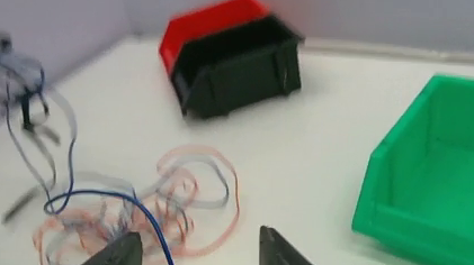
Question: For someone facing the lens head-on, which arm, right or left, would have to reach across their body to touch the green bin at pixel (456, 192)?
Answer: right

Question: If this photo were printed as a transparency, would the green bin at pixel (456, 192) appear on the right or left when viewed face-down?
Answer: left

